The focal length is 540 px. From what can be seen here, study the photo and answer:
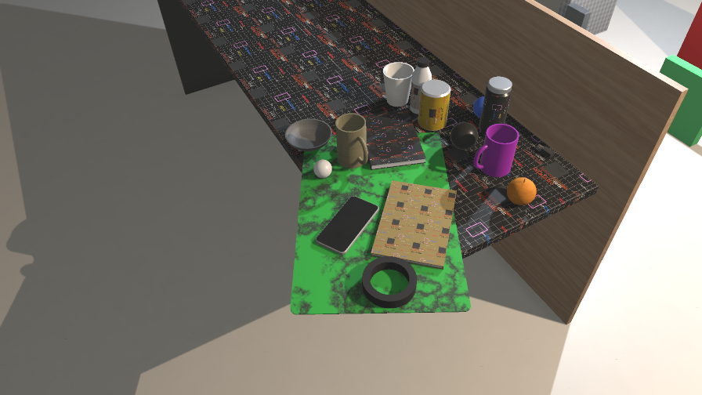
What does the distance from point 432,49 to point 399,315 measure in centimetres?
91.9

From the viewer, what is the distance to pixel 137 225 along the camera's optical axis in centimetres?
212.7

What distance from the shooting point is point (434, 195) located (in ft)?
3.949

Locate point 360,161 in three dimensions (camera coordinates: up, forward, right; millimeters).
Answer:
(83, 1261, 21)

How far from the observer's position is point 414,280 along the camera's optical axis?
40.55 inches

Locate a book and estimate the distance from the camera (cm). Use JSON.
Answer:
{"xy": [392, 140], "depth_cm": 133.1}

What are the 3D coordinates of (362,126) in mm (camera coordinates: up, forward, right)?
(166, 1263, 27)

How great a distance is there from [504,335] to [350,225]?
34.28 inches

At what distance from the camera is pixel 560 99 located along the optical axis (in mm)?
1425

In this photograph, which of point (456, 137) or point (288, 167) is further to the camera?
point (288, 167)

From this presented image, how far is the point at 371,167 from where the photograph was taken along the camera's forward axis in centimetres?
127.8

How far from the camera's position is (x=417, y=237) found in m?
1.121

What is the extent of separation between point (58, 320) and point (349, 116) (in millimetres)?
1296

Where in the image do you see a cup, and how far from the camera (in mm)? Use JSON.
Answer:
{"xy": [398, 87], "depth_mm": 1399}

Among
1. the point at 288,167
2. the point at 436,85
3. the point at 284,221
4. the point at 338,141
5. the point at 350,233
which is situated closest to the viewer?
the point at 350,233

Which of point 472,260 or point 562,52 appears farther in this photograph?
point 472,260

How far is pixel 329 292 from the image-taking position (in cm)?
104.5

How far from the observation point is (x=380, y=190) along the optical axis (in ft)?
4.046

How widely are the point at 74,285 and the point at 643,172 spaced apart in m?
1.845

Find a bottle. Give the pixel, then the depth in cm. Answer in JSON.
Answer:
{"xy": [418, 81], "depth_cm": 135.8}

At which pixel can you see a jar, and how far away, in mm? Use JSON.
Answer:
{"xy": [495, 103], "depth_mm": 1277}
